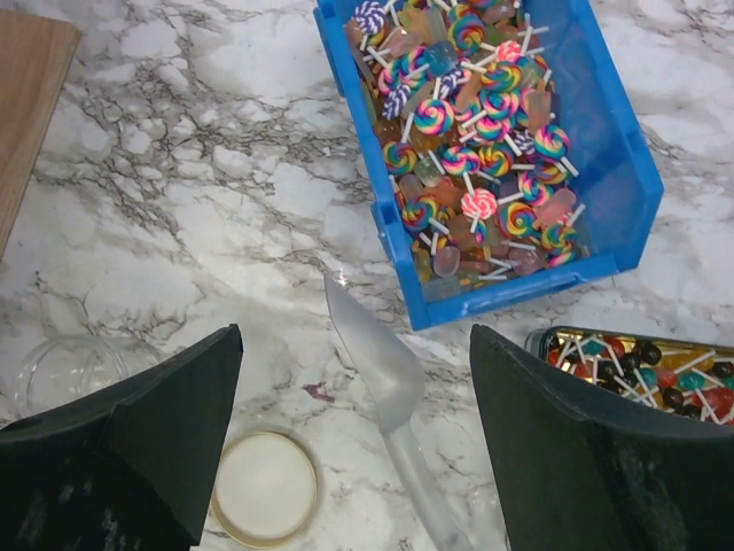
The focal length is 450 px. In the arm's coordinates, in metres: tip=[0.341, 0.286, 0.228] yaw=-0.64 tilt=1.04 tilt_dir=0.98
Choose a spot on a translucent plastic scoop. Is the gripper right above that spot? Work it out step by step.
Translucent plastic scoop: pixel (391, 370)
Spot straight below the gripper: (391, 349)
Offset right in the picture ≈ 0.000 m
Offset up in the picture ≈ -0.016 m
Picture right, in the arm's axes = (cos(yaw), sin(yaw)) = (cos(-0.64), sin(-0.64)) = (0.802, -0.597)
Picture up, in the arm's axes = (-sin(yaw), cos(yaw)) = (0.597, 0.802)
Move = offset right × picture right + offset up × picture up = 0.000 × (0.802, -0.597) + (-0.016) × (0.597, 0.802) = (-0.010, -0.013) m
New position = tip + move = (0.341, 0.286) + (-0.010, -0.013) = (0.331, 0.273) m
Distance to move = √((-0.010)² + (-0.013)²) = 0.016 m
Lined up (within 0.02 m)? 0.016 < 0.02, so yes
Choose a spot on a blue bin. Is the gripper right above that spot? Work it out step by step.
Blue bin: pixel (617, 186)
Spot straight below the gripper: (391, 349)
Offset right in the picture ≈ 0.143 m
Offset up in the picture ≈ 0.090 m
Picture right, in the arm's axes = (cos(yaw), sin(yaw)) = (cos(-0.64), sin(-0.64)) = (0.802, -0.597)
Picture up, in the arm's axes = (-sin(yaw), cos(yaw)) = (0.597, 0.802)
Move = offset right × picture right + offset up × picture up = 0.143 × (0.802, -0.597) + 0.090 × (0.597, 0.802) = (0.168, -0.013) m
New position = tip + move = (0.341, 0.286) + (0.168, -0.013) = (0.509, 0.273) m
Distance to move = √(0.168² + (-0.013)²) = 0.169 m
Lined up (within 0.02 m)? 0.169 ≥ 0.02, so no
